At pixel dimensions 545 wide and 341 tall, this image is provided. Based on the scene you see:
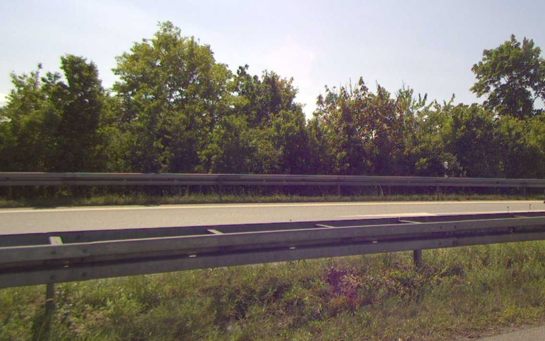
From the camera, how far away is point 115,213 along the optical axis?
1080 centimetres

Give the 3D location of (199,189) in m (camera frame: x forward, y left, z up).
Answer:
(17.31, 2.54, -0.63)

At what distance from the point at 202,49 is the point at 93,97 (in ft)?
24.7

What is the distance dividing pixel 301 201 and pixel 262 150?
3906 mm

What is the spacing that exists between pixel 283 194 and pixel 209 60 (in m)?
9.36

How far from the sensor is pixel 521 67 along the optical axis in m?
26.1

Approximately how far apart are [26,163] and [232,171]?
557cm

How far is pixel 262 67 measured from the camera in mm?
26319

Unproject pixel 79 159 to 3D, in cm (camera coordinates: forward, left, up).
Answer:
(1438, 548, 32)

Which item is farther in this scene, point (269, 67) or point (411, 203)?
point (269, 67)

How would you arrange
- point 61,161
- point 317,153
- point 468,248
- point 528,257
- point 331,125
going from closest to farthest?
point 528,257
point 468,248
point 61,161
point 317,153
point 331,125

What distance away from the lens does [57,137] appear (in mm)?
14683

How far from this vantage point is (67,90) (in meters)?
15.2

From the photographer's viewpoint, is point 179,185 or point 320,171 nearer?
point 179,185

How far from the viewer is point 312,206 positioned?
1256 centimetres

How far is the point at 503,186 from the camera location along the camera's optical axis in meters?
18.8

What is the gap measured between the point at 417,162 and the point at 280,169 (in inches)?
227

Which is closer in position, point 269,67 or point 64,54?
point 64,54

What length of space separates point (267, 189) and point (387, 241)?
12.1 metres

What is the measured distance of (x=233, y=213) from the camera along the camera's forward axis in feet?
36.7

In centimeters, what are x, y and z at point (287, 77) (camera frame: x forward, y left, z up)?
(2735, -93, 518)

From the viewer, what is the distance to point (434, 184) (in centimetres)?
1702

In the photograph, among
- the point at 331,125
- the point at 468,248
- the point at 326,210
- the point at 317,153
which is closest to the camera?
the point at 468,248
